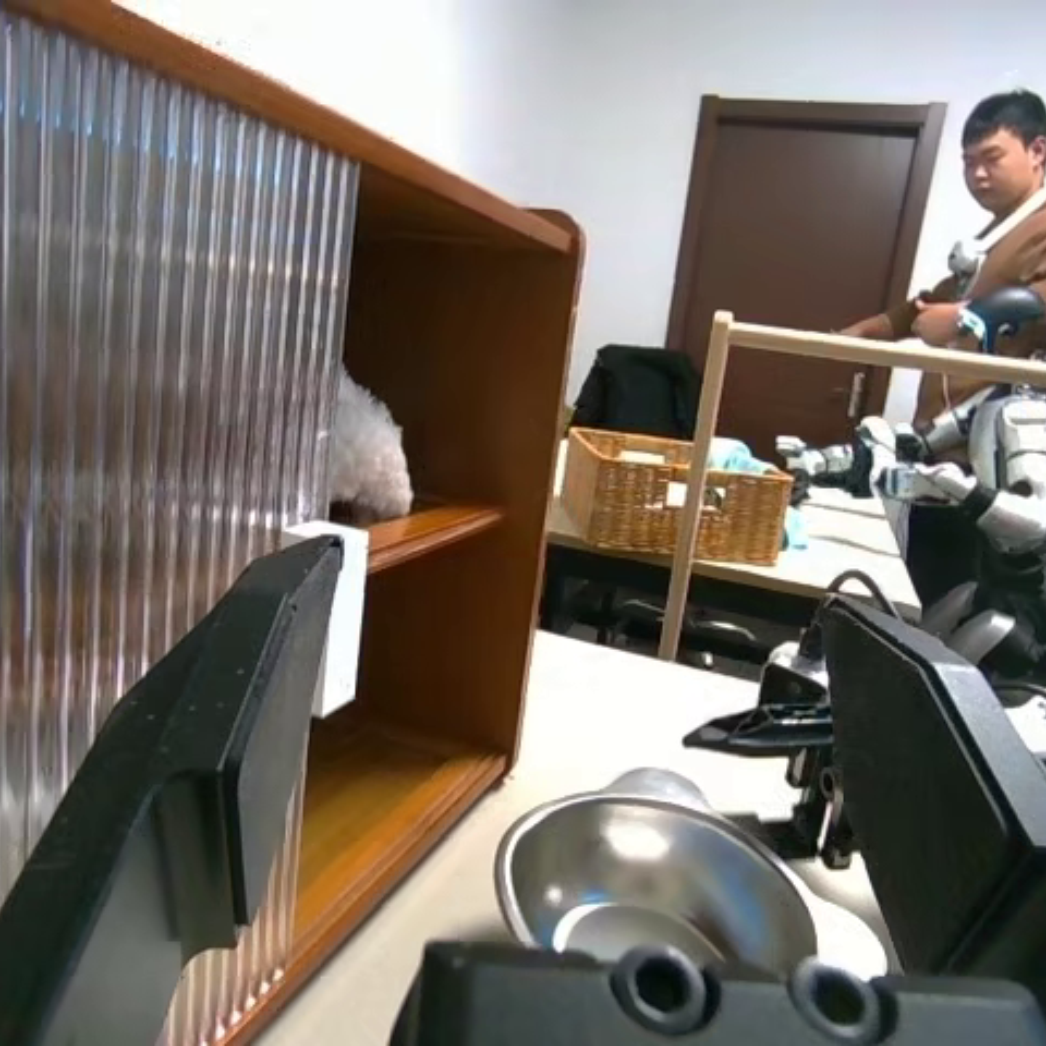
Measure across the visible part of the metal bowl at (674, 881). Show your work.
Physical size ~ 14.0 cm
Edges: (498, 866), (802, 892)
Size in pixels = sqrt((802 - 498)**2 + (892 - 866)**2) = 305 px
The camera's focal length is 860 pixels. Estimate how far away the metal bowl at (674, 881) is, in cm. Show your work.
Depth = focal length * physical size / size in pixels = 860 * 14.0 / 305 = 39.5 cm
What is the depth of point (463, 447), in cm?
53.0
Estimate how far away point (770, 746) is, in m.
0.450
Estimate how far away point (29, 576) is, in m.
0.205
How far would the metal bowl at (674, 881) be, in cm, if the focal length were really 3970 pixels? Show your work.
Depth = focal length * physical size / size in pixels = 3970 * 14.0 / 305 = 182.2 cm
